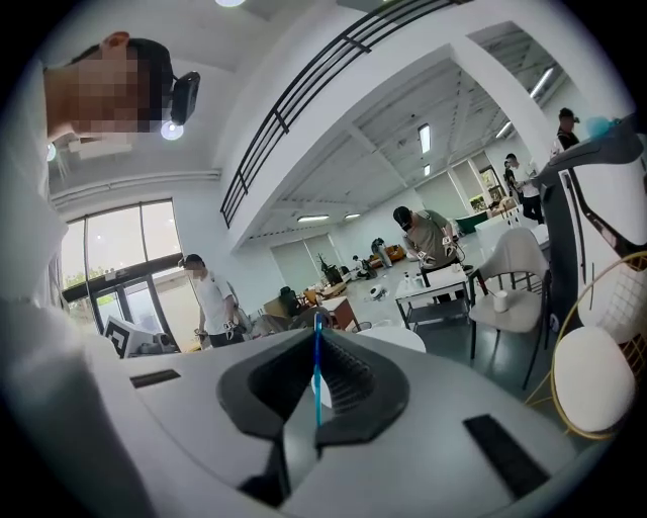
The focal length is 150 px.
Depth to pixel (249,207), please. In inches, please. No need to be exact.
105 in
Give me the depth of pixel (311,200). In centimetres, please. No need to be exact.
364 cm
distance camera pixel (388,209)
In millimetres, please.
5439 mm
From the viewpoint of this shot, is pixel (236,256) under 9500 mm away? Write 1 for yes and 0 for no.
1
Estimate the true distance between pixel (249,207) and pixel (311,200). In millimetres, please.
1550 mm
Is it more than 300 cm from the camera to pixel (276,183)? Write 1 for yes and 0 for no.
0
